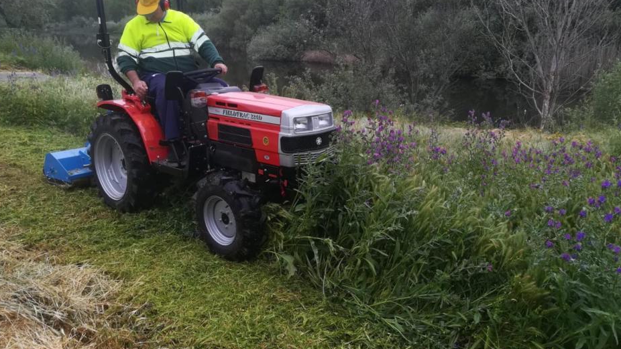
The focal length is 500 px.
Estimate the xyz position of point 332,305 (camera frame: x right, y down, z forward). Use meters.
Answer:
(0.13, 0.80, 3.06)

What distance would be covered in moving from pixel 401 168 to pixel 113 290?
2.20 m

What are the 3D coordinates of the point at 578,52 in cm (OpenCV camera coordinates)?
(710, -323, 1317)

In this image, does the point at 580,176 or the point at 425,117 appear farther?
the point at 425,117

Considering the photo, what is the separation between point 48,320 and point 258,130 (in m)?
1.66

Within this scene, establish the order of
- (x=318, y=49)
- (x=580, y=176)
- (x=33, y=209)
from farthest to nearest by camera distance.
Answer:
1. (x=318, y=49)
2. (x=33, y=209)
3. (x=580, y=176)

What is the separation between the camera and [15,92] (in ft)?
26.7

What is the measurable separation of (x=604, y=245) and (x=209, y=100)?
272cm

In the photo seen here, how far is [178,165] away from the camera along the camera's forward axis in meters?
3.96

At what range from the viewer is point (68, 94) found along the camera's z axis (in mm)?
8151

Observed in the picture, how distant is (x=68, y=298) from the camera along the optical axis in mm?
2966

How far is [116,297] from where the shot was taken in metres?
3.09

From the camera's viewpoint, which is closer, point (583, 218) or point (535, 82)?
point (583, 218)

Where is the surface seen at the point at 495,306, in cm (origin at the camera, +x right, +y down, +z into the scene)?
(101, 72, 272)

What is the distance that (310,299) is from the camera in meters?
3.12

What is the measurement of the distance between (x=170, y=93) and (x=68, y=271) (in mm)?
1386

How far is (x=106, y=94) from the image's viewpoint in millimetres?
4573

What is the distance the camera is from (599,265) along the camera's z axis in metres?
2.49

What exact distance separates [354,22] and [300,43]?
7.31m

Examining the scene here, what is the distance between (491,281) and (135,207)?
2.87 meters

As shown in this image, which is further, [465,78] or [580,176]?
[465,78]

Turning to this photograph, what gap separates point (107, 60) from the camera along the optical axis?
414 centimetres

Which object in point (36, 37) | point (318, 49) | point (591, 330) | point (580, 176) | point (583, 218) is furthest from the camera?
point (318, 49)
